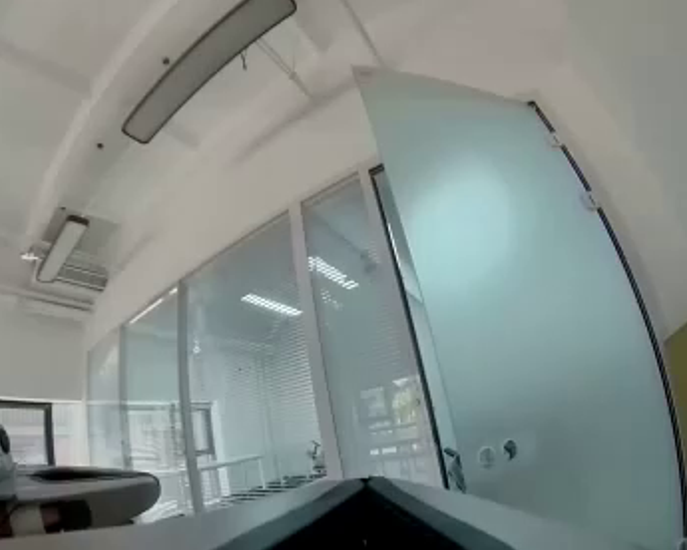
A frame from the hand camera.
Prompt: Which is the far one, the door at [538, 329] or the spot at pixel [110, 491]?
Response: The door at [538, 329] is deeper.

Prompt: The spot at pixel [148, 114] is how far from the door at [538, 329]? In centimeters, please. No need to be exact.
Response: Approximately 196 cm.

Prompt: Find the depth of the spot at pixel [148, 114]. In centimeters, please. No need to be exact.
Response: 142 cm or so.

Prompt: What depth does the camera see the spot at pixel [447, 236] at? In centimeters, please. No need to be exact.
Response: I'd say 69 cm.

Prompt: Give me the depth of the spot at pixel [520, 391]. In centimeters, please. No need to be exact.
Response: It's roughly 55 cm from the lens.

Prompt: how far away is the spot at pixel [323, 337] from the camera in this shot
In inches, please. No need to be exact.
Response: Roughly 52 in.

